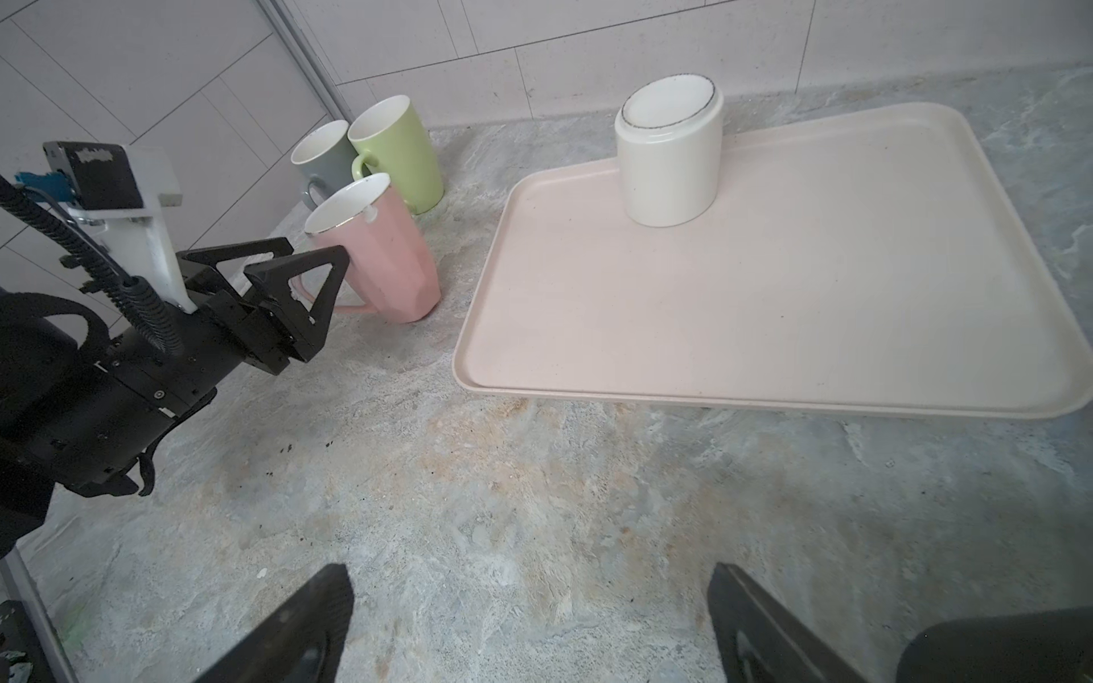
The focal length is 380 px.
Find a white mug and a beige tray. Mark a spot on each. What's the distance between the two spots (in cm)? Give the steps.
White mug: at (669, 117), depth ~ 31.1 cm
Beige tray: at (855, 288), depth ~ 27.2 cm
Gap across the image ~ 18.0 cm
Depth gap = 31.1 - 27.2 = 3.9 cm
Straight-line distance = sqrt(gap across the image**2 + depth gap**2) = sqrt(18.0**2 + 3.9**2) = 18.4 cm
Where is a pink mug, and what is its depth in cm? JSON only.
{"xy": [362, 219], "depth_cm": 30.5}
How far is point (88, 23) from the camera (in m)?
0.488
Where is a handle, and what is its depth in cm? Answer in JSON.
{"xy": [316, 183], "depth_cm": 47.9}
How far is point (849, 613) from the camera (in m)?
0.188
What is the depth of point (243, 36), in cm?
62.1
